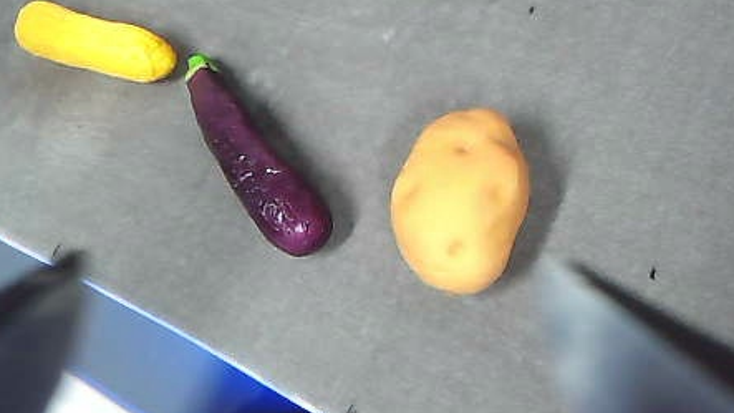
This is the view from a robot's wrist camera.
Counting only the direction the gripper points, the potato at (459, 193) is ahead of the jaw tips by 19.5 cm.
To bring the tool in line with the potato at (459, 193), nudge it right.
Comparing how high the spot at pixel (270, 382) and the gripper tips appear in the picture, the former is lower.
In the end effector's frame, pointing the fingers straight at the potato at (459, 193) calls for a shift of 6.7 cm right and 8.3 cm down.
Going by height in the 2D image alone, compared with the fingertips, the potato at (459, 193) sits higher.
